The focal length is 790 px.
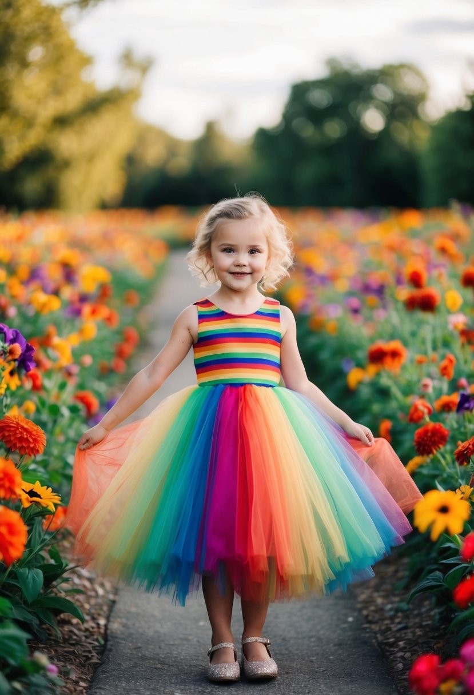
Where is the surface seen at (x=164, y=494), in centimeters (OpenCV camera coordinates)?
(-23, 47, 250)

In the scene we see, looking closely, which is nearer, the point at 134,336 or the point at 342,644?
the point at 342,644

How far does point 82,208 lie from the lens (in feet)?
61.5

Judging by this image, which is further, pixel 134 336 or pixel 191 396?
pixel 134 336

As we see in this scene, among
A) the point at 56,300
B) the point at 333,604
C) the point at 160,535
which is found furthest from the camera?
the point at 56,300

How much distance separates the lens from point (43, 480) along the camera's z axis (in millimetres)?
2973

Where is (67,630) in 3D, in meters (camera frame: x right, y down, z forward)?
(-0.61, 1.03, 2.85)

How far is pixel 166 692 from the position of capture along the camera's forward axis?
2443 mm

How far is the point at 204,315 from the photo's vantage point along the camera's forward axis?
2.76 meters

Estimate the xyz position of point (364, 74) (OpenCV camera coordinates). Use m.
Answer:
(7.01, -15.01, 43.28)

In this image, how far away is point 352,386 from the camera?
4238mm

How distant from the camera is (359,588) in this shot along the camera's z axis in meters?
3.64

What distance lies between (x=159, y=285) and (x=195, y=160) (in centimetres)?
2659

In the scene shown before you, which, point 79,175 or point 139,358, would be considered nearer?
point 139,358

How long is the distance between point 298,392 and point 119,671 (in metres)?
1.13

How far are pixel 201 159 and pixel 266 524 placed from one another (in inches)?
1513

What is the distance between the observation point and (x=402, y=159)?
38.2m

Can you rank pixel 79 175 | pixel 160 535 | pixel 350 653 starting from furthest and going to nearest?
pixel 79 175 → pixel 350 653 → pixel 160 535

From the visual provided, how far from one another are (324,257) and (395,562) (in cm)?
584

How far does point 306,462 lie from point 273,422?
0.54ft

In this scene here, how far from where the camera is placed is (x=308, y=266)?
8.25 m

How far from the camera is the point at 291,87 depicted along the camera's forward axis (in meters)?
45.1

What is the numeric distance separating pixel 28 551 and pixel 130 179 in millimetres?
40987
